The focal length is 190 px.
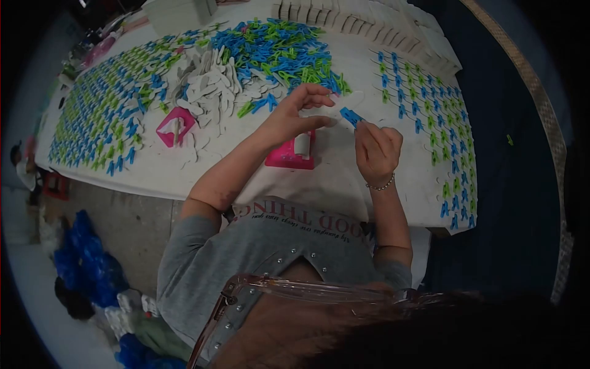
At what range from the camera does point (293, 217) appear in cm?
28.5

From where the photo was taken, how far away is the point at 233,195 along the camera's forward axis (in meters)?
0.35

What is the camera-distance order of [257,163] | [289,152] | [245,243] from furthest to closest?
1. [289,152]
2. [257,163]
3. [245,243]

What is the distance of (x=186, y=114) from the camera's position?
0.43 meters

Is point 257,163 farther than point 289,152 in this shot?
No

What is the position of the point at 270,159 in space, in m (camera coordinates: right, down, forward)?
(-0.045, -0.068, 0.420)

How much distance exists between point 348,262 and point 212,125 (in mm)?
446

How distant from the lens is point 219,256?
0.696 feet

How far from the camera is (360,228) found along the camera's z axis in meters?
0.32

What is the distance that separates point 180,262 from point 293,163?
1.024 ft

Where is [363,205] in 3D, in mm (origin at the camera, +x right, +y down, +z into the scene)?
(183, 40, 452)

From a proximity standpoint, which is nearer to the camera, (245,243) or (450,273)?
(245,243)

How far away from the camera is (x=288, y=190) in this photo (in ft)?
1.44

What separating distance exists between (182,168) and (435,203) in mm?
738

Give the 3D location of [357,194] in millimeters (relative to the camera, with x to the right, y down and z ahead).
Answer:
(167, 12, 455)

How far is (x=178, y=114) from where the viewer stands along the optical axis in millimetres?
429

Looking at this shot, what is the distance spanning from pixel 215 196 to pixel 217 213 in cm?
4.6

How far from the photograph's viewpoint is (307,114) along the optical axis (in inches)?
17.96

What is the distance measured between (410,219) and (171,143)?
27.30 inches

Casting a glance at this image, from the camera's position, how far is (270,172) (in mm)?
451

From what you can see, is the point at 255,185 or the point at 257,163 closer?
the point at 257,163

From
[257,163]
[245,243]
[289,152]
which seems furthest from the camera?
[289,152]

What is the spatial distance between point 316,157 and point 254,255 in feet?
0.99
